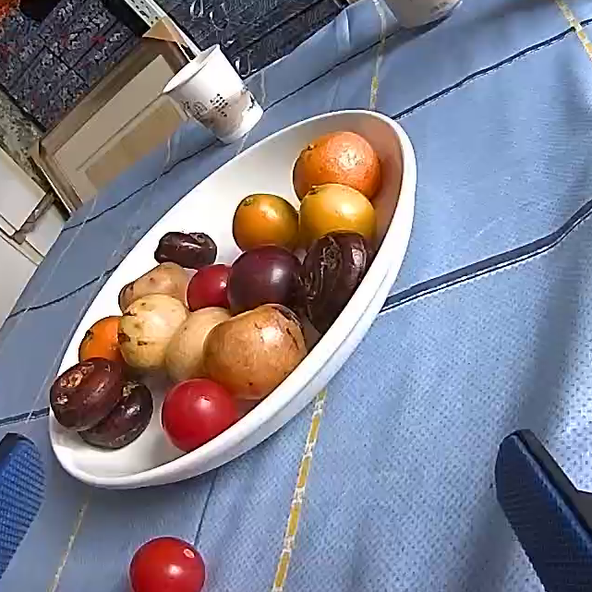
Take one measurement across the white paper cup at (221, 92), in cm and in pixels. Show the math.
Real span ≈ 6.1 cm
Endpoints: (195, 119), (239, 76)
Span in pixels = sqrt((239 - 195)^2 + (119 - 76)^2) = 62 px
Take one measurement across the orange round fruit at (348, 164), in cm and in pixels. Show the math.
Real span ≈ 4.4 cm
Endpoints: (294, 165), (379, 164)
Span in pixels = sqrt((379 - 294)^2 + (165 - 164)^2) = 85 px
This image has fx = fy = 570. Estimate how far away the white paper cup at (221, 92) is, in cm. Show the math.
Distance from the camera = focal length * real span / span in pixels = 570 * 6.1 / 62 = 56.1 cm
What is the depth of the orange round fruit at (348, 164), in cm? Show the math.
Distance from the camera = focal length * real span / span in pixels = 570 * 4.4 / 85 = 29.5 cm
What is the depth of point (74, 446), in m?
0.289
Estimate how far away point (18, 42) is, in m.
1.545
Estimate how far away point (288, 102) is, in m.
0.531
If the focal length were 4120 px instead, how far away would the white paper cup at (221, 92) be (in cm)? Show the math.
Distance from the camera = focal length * real span / span in pixels = 4120 * 6.1 / 62 = 405.4 cm
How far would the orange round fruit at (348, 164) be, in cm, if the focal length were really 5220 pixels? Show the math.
Distance from the camera = focal length * real span / span in pixels = 5220 * 4.4 / 85 = 270.2 cm
